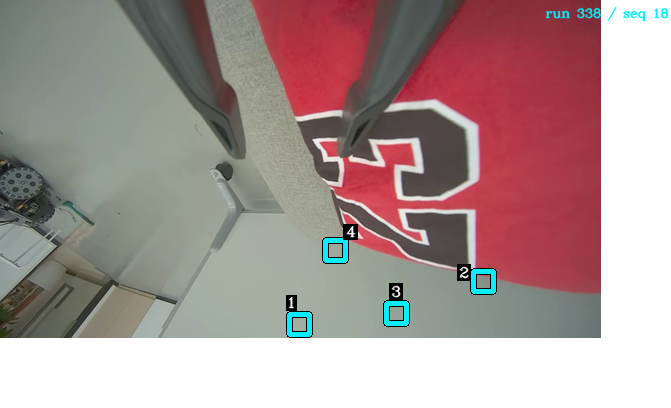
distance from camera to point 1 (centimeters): 49.7
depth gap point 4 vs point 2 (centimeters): 16.8
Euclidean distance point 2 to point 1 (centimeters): 38.6
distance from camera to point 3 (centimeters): 45.1
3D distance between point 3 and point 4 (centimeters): 19.9
